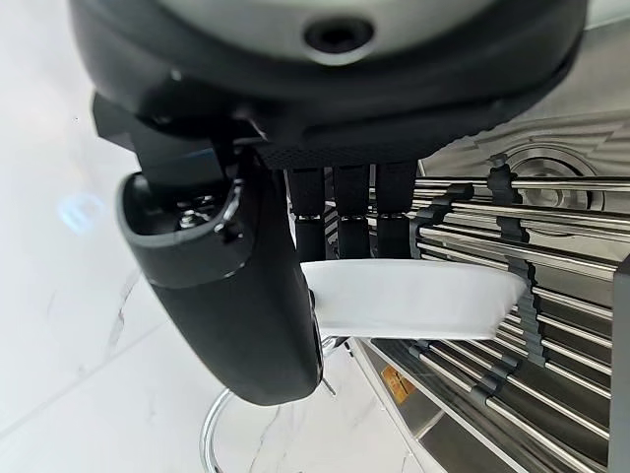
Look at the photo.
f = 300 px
### I want to know how far pixel (x=616, y=150) is from the camera. Tell me briefly.
13.7 cm or so.

### I want to know how far pixel (x=110, y=63) is from the camera. Tell me briefly.
4.2 cm or so.

### I want to know how far pixel (x=442, y=271) is from the camera. Tell me briefly.
13.7 cm or so.

